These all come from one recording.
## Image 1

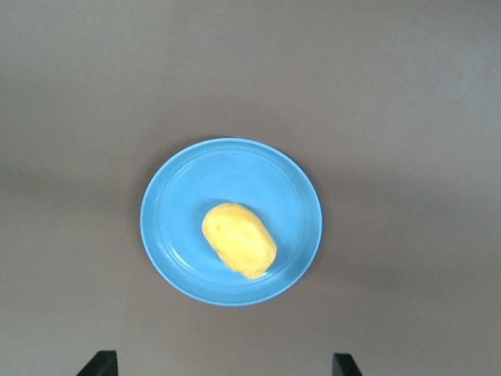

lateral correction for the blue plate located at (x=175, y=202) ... left
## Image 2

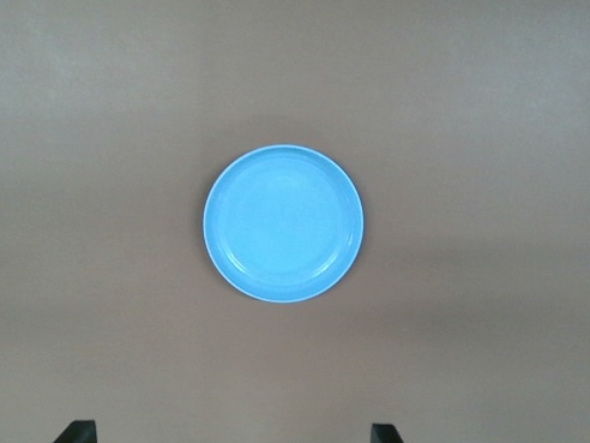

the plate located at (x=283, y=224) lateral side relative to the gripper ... right
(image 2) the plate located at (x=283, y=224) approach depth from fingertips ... 0.43 metres
